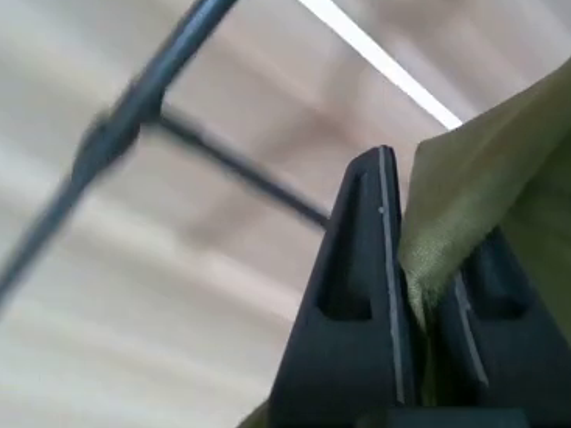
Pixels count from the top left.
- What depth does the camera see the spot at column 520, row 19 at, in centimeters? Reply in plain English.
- The z-distance from the camera to the spot at column 520, row 19 is 63.6 cm.
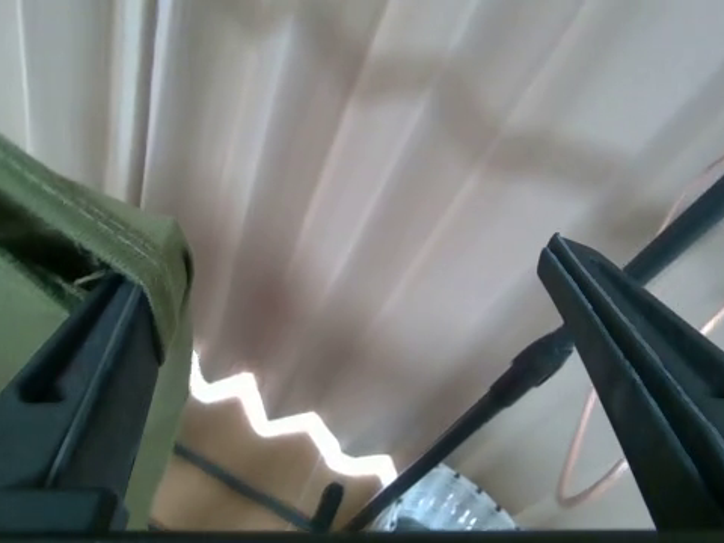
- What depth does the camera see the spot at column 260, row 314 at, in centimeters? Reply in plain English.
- The z-distance from the camera to the spot at column 260, row 314 is 100.7 cm.
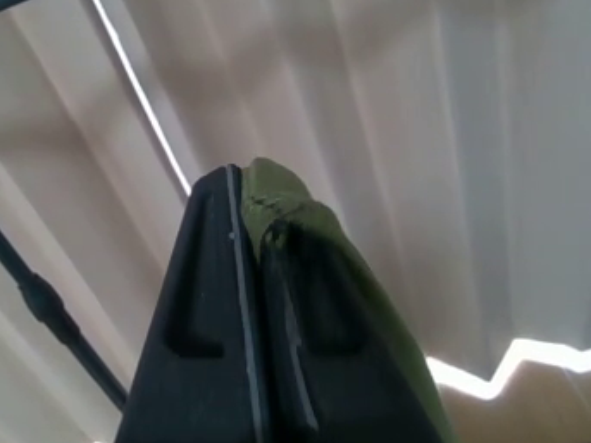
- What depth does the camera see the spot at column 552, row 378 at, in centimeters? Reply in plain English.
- The z-distance from the camera to the spot at column 552, row 378 is 121.0 cm.
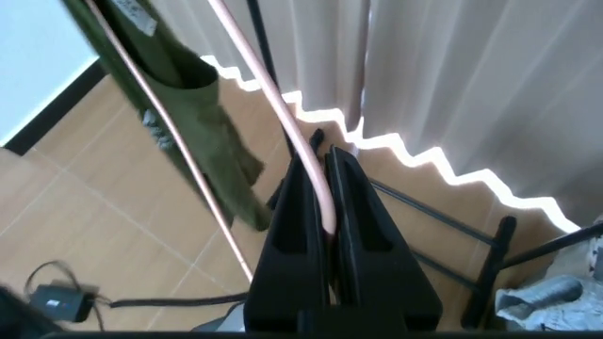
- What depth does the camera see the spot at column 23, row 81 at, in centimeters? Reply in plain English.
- The z-distance from the camera to the spot at column 23, row 81 is 145.2 cm.
